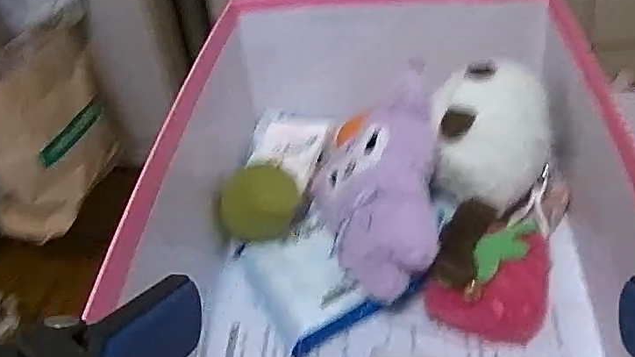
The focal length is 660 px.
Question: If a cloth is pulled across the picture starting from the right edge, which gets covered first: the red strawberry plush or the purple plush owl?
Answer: the red strawberry plush

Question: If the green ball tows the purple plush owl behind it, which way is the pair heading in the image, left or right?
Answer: left

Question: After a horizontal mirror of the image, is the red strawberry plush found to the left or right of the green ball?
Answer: left

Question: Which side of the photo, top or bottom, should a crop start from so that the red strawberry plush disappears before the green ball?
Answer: bottom

